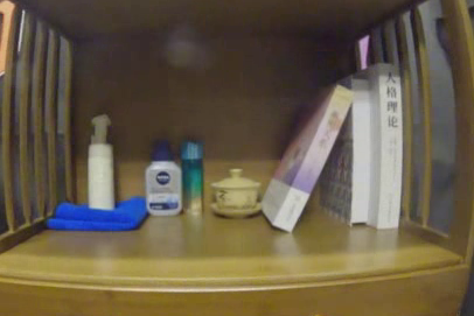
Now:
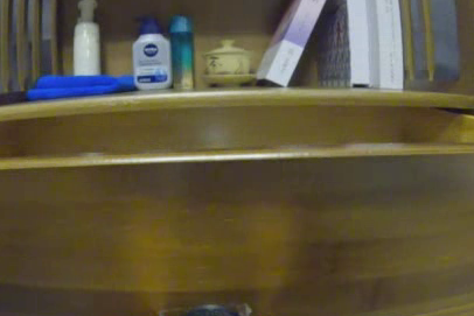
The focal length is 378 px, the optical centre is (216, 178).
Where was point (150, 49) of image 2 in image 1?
[162, 177]
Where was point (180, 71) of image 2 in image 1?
[189, 197]
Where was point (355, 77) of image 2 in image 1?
[355, 216]
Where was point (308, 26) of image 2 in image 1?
[316, 172]
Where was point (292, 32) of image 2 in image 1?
[300, 177]
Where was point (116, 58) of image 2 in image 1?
[128, 179]
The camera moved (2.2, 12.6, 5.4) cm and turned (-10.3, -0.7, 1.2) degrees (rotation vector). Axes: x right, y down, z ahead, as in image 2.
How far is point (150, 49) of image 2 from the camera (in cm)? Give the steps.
In image 1: (162, 177)
Lens distortion: too large to triangulate
Depth ≈ 57.9 cm
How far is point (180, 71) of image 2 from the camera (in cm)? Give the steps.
In image 1: (189, 197)
Lens distortion: too large to triangulate
Depth ≈ 61.9 cm
